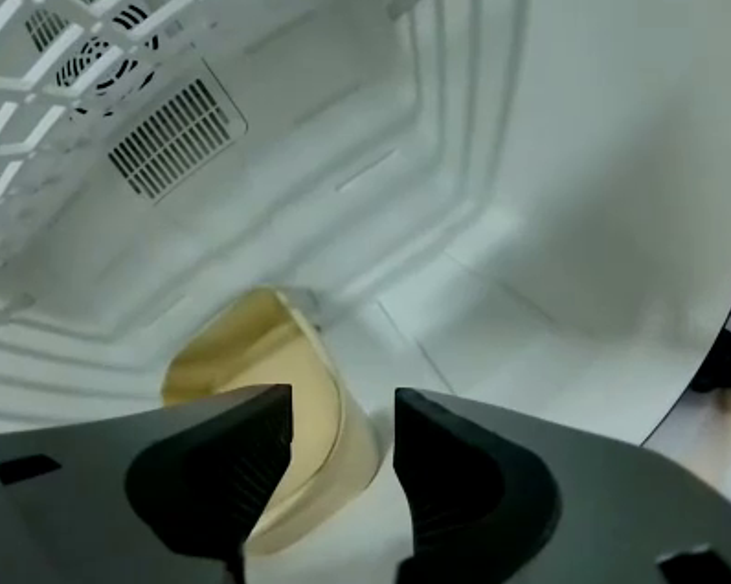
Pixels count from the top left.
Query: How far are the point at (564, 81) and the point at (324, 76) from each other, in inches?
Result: Close to 6 inches.
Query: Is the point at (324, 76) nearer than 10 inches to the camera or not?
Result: yes
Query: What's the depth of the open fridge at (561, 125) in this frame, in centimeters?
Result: The depth is 10 centimeters.
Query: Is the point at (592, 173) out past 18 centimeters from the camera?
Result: no
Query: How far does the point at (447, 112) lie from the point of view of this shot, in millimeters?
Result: 169 millimeters, roughly.
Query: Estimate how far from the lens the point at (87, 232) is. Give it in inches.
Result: Looks like 6 inches.
